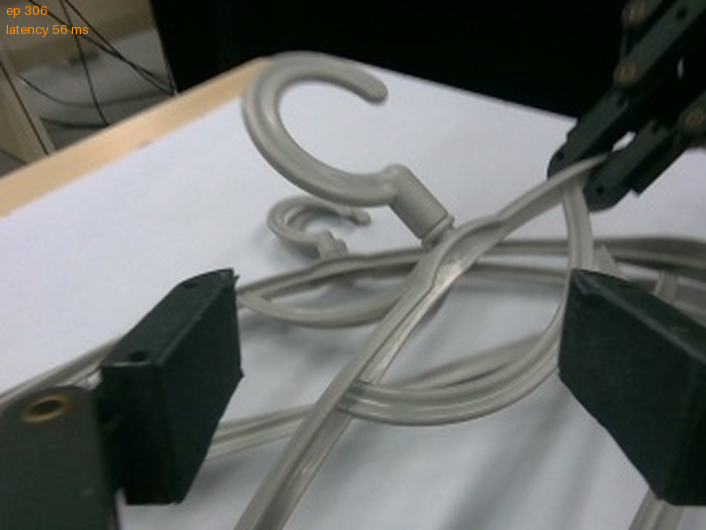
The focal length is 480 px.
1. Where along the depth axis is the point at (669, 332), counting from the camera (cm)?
The point at (669, 332) sits about 7.2 centimetres away.
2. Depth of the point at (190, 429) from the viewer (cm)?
That's 7.5 centimetres.
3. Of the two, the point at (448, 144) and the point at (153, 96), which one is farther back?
the point at (153, 96)
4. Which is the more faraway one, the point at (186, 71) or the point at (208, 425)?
Farther: the point at (186, 71)
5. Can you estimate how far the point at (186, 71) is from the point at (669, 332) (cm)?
That's roughly 154.8 centimetres.
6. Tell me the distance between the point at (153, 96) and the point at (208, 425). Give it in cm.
Just about 210.4 centimetres.
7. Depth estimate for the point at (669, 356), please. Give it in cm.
Somewhere near 7.0 centimetres.
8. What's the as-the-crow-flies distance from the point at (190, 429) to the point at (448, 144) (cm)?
Estimated: 41.3 centimetres.
